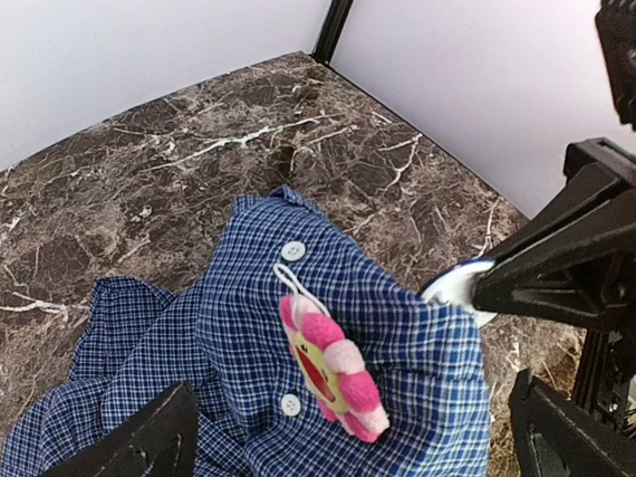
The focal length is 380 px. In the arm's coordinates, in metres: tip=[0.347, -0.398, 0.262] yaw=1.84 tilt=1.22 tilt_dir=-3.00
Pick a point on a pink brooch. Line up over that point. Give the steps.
Pink brooch: at (329, 360)
Where the gripper would land: (254, 472)
Gap right in the picture ≈ 0.003 m
Gap up in the picture ≈ 0.027 m
Picture right, in the arm's axes = (cos(yaw), sin(yaw)) = (cos(1.84), sin(1.84)) = (-0.266, 0.964)
Picture up, in the arm's axes = (-sin(yaw), cos(yaw)) = (-0.964, -0.266)
Move = gap right × picture right + gap up × picture up = 0.003 × (-0.266, 0.964) + 0.027 × (-0.964, -0.266) = (-0.027, -0.004) m
New position = tip + move = (0.347, -0.398) + (-0.027, -0.004) = (0.320, -0.402) m
Length of the move = √((-0.027)² + (-0.004)²) = 0.027 m
Lined up before the move (within 0.02 m)? 0.027 ≥ 0.02, so no
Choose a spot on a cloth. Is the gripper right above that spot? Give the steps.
Cloth: at (215, 336)
Where the gripper would land: (254, 472)
Gap right in the picture ≈ -0.042 m
Gap up in the picture ≈ 0.071 m
Picture right, in the arm's axes = (cos(yaw), sin(yaw)) = (cos(1.84), sin(1.84)) = (-0.266, 0.964)
Picture up, in the arm's axes = (-sin(yaw), cos(yaw)) = (-0.964, -0.266)
Move = gap right × picture right + gap up × picture up = -0.042 × (-0.266, 0.964) + 0.071 × (-0.964, -0.266) = (-0.057, -0.059) m
New position = tip + move = (0.347, -0.398) + (-0.057, -0.059) = (0.290, -0.457) m
Length of the move = √((-0.057)² + (-0.059)²) = 0.082 m
Lined up (within 0.02 m)? 0.082 ≥ 0.02, so no
